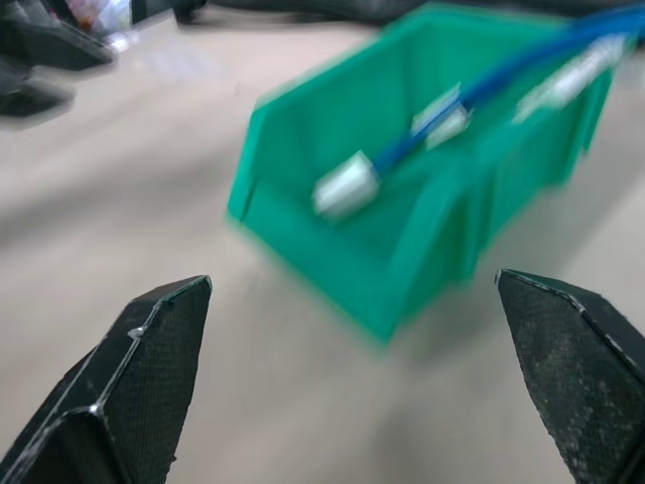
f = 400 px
depth at the spot at pixel (337, 183) (millimeters) = 209
the spot at pixel (393, 156) z-depth (millimeters) = 205
the spot at pixel (47, 400) camera range (millimeters) = 58
Euclidean the spot at pixel (47, 400)–the spot at pixel (188, 312) (millimeters) = 32
deeper object, the spot at pixel (305, 87) vs the spot at pixel (188, 312) = spot at pixel (305, 87)
range the spot at pixel (393, 156) to the spot at pixel (390, 174) (millimeters) = 37
